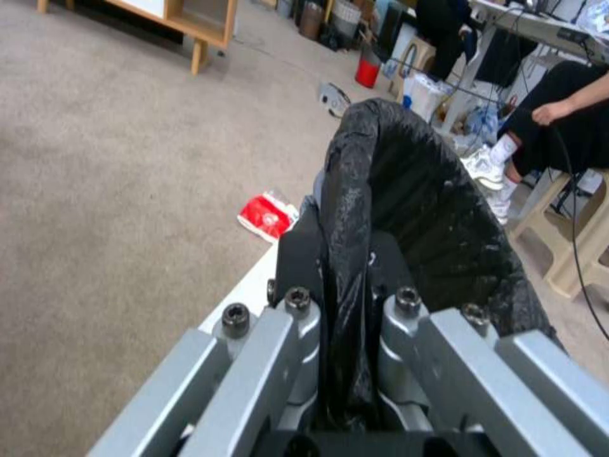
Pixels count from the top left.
### The spot at (21,74) — depth?
(A) 1526 mm
(B) 1031 mm
B

### Could you estimate how far the spot at (14,43) is from the camera?
(A) 1146 mm
(B) 2471 mm
A

### Let me check the distance from the spot at (21,74) to the spot at (14,43).
(A) 132 mm
(B) 578 mm
(C) 217 mm
(D) 354 mm
C

### Give the depth of the spot at (231,149) relative to the camera.
(A) 1187 mm
(B) 260 mm
(C) 715 mm
(D) 431 mm
A

### What depth does the camera see the spot at (595,234) at?
(A) 1274 mm
(B) 722 mm
(C) 2248 mm
(D) 409 mm
A

### Need to know if the spot at (245,207) is further from the camera than the spot at (568,27).
(A) Yes
(B) No
B

### Give me the range from the camera to the spot at (139,139).
(A) 1994 mm
(B) 1020 mm
(C) 267 mm
(D) 522 mm
B

### What's the spatial distance between the spot at (568,27) and the spot at (139,139)?
(A) 913 mm
(B) 1948 mm
B

